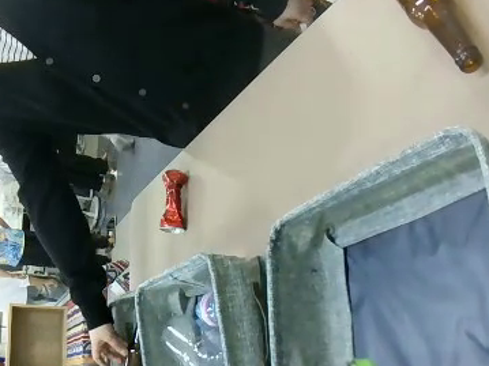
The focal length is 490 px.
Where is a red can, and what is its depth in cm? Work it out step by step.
Pixel: (172, 223)
Edge pixels: (172, 231), (174, 170)
Span in pixels = sqrt((174 - 172)**2 + (231 - 170)**2) = 61 px
True span ~ 12.6 cm
Depth = focal length * true span / span in pixels = 490 * 12.6 / 61 = 101.2 cm
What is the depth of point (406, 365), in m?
0.44
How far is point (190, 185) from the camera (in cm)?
99.1
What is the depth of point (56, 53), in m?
0.83
